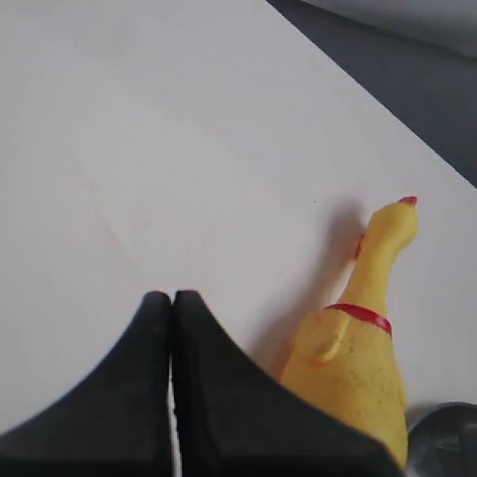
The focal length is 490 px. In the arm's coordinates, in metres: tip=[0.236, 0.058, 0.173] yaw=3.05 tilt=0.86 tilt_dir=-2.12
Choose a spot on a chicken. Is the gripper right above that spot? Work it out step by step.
Chicken: pixel (358, 348)
Where the gripper would land: (11, 388)
Offset right in the image ≈ 0.215 m
Offset up in the image ≈ 0.030 m
Image right, in the arm's axes = (cos(yaw), sin(yaw)) = (cos(3.05), sin(3.05)) = (-0.996, 0.091)
Image up, in the arm's axes = (-sin(yaw), cos(yaw)) = (-0.091, -0.996)
Move = offset right · image right + offset up · image up = 0.215 · (-0.996, 0.091) + 0.030 · (-0.091, -0.996) = (-0.217, -0.010) m
Target = tip + move = (0.236, 0.058) + (-0.217, -0.010) = (0.019, 0.048) m
Length of the move = √((-0.217)² + (-0.010)²) = 0.217 m
Lined up (within 0.02 m)? 0.217 ≥ 0.02, so no
